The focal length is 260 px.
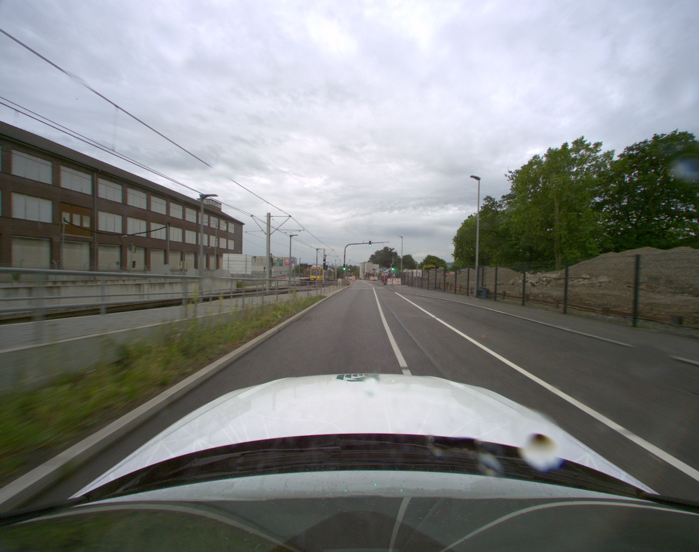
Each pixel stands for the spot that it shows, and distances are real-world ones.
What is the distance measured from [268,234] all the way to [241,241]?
187 ft

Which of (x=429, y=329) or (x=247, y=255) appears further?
(x=247, y=255)

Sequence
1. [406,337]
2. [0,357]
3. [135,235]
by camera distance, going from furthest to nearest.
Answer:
[135,235] → [406,337] → [0,357]

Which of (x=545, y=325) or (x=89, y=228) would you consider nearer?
(x=545, y=325)

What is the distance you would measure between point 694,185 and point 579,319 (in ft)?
140

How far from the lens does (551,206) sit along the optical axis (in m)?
43.7

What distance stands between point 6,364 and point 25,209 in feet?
134

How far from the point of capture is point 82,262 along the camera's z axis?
1328 inches

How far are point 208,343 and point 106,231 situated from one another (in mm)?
45047

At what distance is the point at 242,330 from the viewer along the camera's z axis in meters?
6.32

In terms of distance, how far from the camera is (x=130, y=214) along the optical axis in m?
39.7

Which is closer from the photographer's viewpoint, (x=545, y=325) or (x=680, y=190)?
(x=545, y=325)

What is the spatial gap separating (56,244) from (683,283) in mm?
63429

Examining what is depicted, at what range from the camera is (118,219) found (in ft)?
125

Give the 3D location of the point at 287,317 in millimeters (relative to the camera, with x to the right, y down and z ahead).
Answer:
(-2290, 1438, 8890)

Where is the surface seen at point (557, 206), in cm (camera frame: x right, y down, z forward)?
(3134, -1041, 4033)

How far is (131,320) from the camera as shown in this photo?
197 inches

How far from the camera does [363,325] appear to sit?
26.2 feet

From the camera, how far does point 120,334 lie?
407cm

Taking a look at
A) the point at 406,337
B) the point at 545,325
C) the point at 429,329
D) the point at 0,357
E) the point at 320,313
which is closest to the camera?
the point at 0,357

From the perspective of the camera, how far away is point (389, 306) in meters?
12.6

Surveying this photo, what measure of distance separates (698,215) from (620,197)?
30.7 ft

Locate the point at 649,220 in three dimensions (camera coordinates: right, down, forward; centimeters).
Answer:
(4308, -774, 3818)
